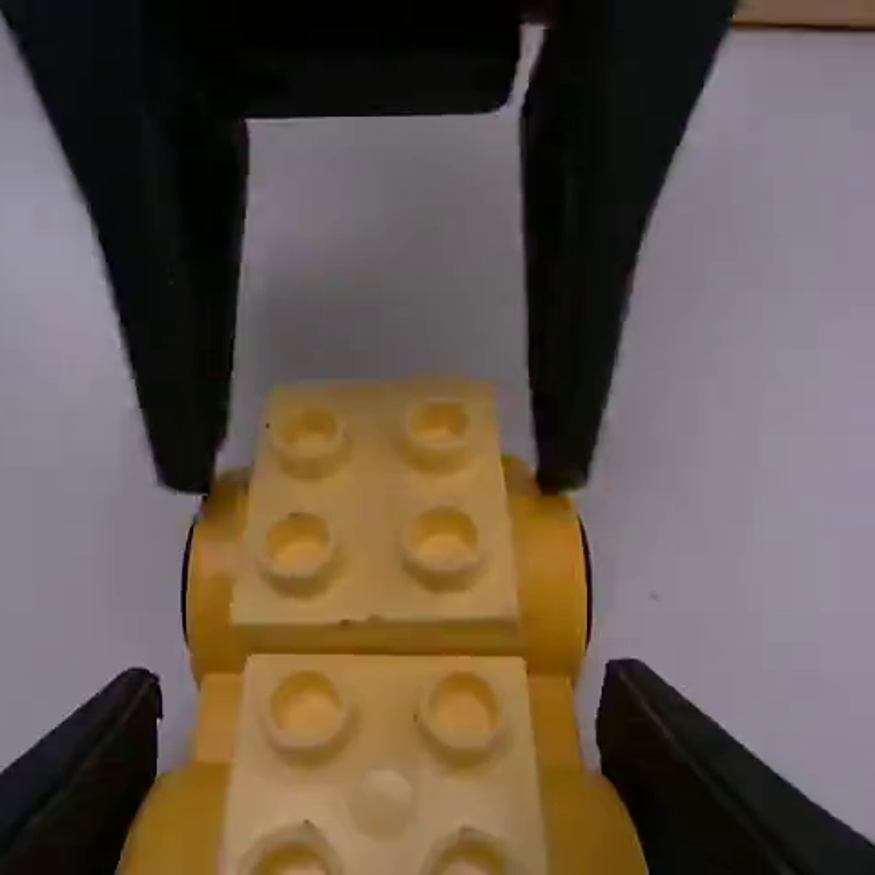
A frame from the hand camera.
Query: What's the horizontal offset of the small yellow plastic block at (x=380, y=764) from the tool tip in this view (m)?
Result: Left: 0.001 metres.
